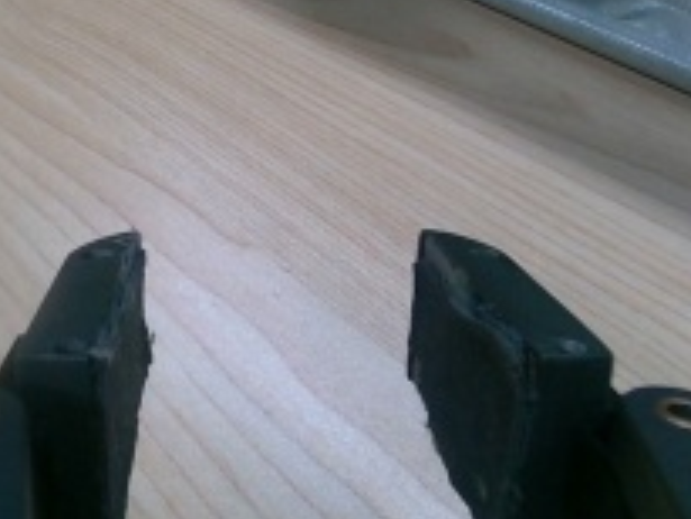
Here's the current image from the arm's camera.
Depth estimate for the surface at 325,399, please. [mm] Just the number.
174
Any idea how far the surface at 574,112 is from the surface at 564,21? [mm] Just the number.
31
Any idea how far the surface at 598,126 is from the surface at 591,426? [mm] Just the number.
153
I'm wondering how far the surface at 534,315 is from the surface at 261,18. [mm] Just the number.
189
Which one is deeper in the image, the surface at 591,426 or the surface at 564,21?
surface at 564,21
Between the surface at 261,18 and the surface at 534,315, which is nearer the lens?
surface at 534,315
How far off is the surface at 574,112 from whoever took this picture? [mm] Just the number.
219
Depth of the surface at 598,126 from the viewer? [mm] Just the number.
216
